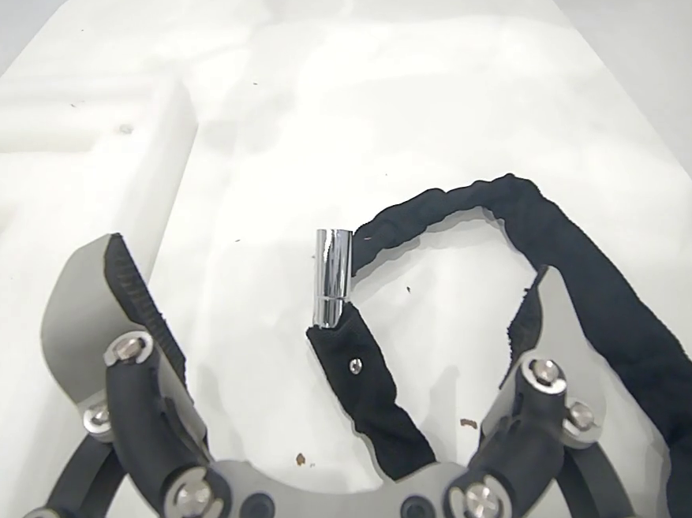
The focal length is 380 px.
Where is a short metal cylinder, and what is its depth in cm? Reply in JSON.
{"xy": [334, 276], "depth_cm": 18.7}
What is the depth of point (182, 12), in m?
0.423
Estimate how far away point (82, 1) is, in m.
0.449
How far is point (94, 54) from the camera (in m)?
0.376
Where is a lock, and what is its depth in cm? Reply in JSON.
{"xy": [647, 330], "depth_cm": 18.2}
